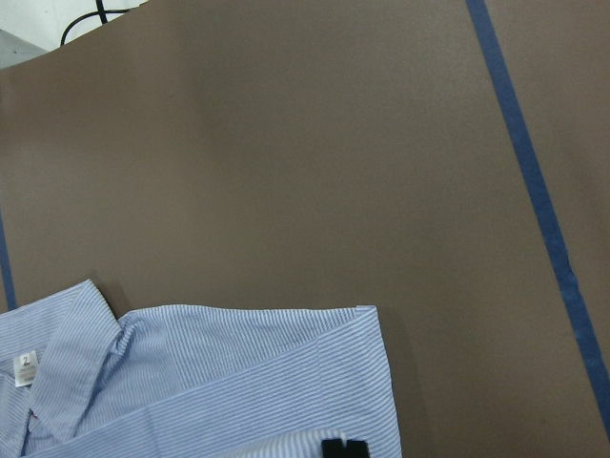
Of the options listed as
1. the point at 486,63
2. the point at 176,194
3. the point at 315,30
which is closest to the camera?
the point at 486,63

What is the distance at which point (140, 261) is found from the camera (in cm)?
32.8

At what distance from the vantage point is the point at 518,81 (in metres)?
0.262

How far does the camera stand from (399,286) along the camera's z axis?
0.894ft

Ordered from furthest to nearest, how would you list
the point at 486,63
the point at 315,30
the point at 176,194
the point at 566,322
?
the point at 176,194
the point at 315,30
the point at 486,63
the point at 566,322

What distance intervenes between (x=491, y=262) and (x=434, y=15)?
159mm

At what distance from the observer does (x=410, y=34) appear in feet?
0.927

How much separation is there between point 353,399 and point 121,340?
0.575 ft

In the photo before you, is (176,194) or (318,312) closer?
(318,312)

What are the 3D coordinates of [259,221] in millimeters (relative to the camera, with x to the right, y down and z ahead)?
(-32, -4, 303)

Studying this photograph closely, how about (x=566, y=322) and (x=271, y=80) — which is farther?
(x=271, y=80)

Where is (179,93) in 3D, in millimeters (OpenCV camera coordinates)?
(-95, -101, 330)

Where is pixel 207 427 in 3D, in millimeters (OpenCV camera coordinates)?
(-67, 136, 300)

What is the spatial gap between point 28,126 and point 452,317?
0.365 meters

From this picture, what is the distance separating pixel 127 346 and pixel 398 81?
0.268 metres

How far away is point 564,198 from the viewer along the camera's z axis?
250 millimetres

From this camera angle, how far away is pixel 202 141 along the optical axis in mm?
321

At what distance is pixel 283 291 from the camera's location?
0.967 ft

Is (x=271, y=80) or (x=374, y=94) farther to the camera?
(x=271, y=80)

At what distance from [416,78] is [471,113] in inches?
1.62

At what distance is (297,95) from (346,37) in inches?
1.96

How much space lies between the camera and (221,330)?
0.991 ft

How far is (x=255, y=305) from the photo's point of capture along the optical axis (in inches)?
11.80
